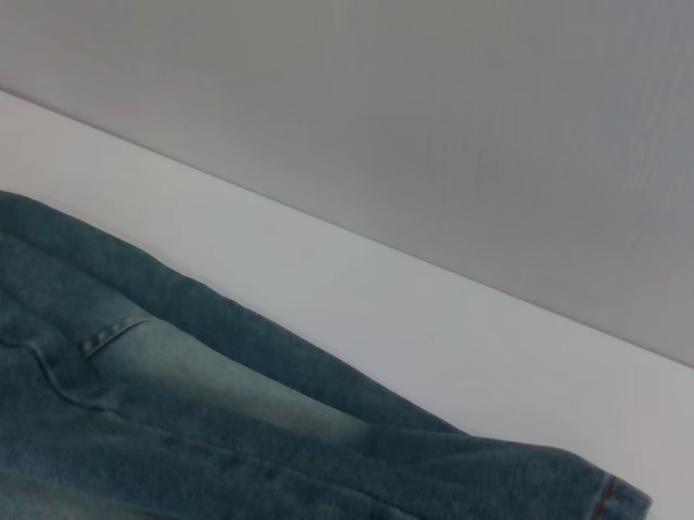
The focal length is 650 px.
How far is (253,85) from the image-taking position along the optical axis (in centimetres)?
35.0

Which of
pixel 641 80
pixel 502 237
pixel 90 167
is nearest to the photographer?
pixel 641 80

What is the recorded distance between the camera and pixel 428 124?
11.83 inches

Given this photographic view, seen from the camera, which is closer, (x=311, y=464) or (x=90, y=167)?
(x=311, y=464)

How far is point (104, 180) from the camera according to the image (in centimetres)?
43.7

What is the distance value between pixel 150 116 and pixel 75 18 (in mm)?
70

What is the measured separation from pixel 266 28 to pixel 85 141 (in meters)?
0.215

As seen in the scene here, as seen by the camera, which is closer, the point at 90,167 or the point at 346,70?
the point at 346,70

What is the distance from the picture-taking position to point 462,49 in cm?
26.6

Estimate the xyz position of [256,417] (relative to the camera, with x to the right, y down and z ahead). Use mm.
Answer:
(-41, 65, 276)

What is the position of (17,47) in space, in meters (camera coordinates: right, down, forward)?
(-0.236, -0.151, 0.465)

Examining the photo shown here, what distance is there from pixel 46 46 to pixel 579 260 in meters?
0.368

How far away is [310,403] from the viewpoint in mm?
285

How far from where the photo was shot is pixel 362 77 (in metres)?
0.304

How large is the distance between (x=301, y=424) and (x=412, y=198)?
0.130 metres

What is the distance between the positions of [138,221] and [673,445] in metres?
0.314

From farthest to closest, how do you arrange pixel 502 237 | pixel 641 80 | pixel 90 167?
pixel 90 167 → pixel 502 237 → pixel 641 80

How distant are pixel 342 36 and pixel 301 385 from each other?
15.8 centimetres

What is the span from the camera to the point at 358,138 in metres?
0.332

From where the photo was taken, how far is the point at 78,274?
0.339 m

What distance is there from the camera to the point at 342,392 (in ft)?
0.960

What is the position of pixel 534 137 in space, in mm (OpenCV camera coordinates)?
(75, -52, 274)
